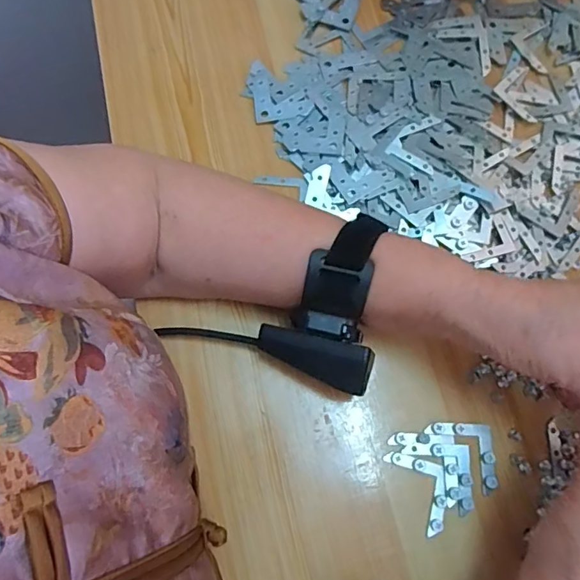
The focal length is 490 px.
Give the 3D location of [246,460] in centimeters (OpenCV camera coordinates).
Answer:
(-2.8, 10.9, 31.7)

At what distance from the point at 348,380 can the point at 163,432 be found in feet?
0.396

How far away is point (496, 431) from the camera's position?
328 mm

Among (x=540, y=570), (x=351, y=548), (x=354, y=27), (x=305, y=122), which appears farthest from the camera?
(x=354, y=27)

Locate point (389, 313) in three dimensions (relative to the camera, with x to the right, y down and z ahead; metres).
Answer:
(0.056, 0.013, 0.282)

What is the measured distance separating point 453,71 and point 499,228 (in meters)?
0.143

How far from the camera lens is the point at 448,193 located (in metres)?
0.368

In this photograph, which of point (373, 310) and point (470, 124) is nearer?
point (373, 310)

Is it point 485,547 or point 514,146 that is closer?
point 485,547

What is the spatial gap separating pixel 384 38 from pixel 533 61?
0.125m

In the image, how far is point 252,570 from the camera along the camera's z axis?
11.83 inches

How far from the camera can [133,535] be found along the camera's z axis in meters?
0.195

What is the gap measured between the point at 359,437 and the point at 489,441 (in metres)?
0.084

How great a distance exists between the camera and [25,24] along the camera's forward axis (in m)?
0.687

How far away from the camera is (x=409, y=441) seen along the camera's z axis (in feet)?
1.058

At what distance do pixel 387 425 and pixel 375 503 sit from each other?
0.156 ft

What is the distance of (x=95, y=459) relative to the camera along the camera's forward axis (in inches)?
7.33

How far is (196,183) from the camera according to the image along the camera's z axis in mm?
293

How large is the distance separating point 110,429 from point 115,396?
0.042 feet

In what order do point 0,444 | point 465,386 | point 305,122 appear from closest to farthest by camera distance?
point 0,444 → point 465,386 → point 305,122

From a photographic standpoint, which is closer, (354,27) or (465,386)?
(465,386)

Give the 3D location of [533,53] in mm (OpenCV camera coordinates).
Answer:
(204, -200, 421)

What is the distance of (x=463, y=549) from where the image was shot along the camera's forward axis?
305 mm
